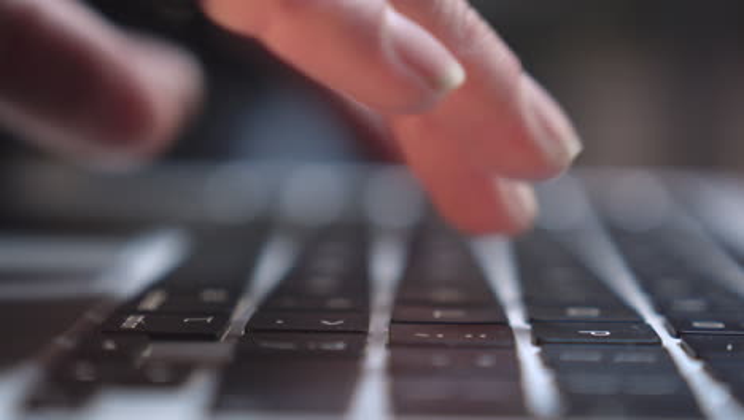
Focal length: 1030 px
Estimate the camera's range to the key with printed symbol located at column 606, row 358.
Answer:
It's roughly 119mm from the lens.
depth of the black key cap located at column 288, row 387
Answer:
Looks like 113mm.
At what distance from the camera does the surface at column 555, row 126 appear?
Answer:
Depth: 139mm.
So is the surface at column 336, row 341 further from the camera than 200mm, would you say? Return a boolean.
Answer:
False
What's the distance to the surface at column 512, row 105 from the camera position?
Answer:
Approximately 135mm.
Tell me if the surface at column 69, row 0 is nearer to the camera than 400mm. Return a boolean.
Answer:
True
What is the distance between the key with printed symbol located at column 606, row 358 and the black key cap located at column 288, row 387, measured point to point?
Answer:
I'd say 37mm.
